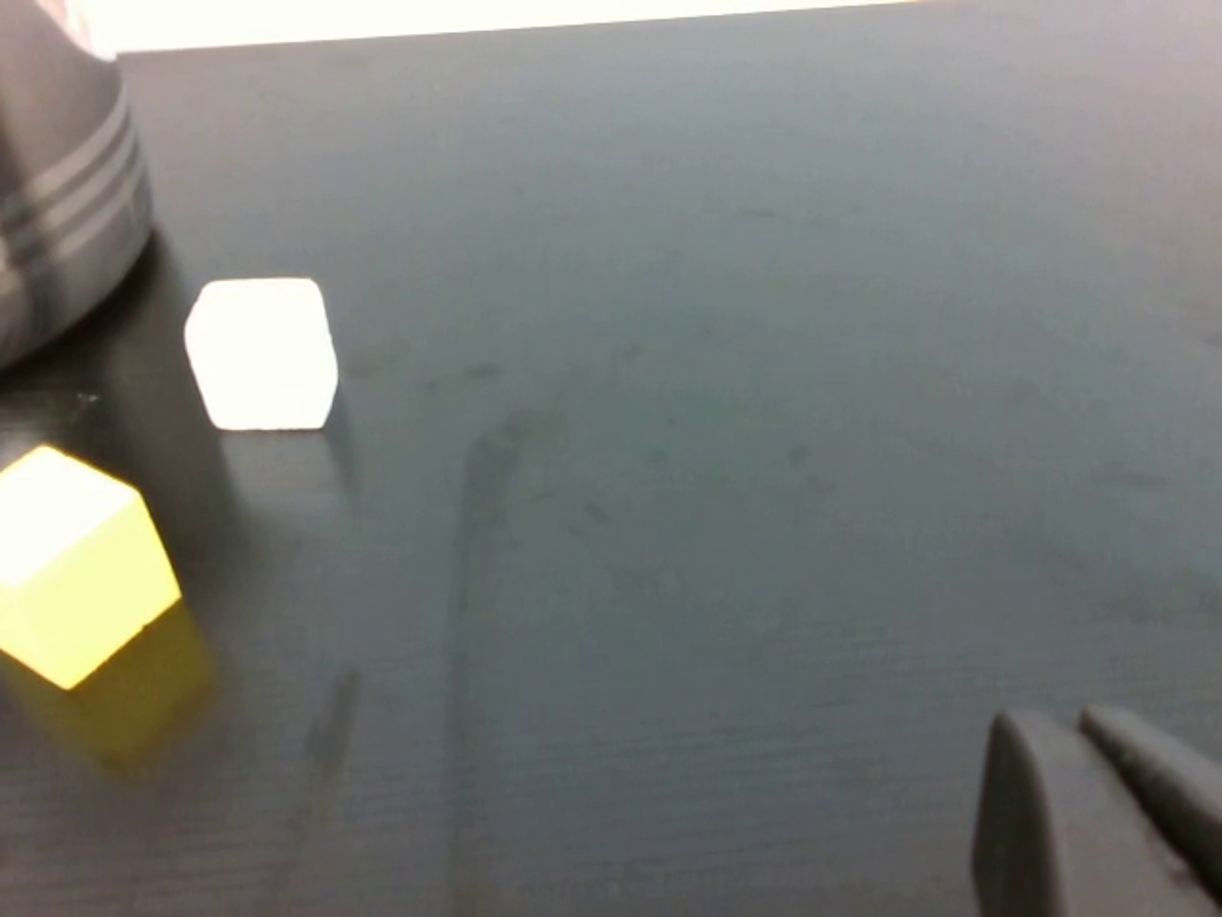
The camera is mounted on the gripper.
(1) Say the depth of the black counter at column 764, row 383.
Solution: About 0.392 m
(2) Is the white block at column 264, row 352's width bigger than 0.018 m? Reply YES or NO.
Solution: YES
(3) The yellow block at column 77, row 562 or the white block at column 264, row 352: which one is farther away from the camera?
Solution: The white block
(4) Estimate the true distance between the yellow block at column 77, row 562 and the white block at column 264, row 352.
Solution: About 0.097 m
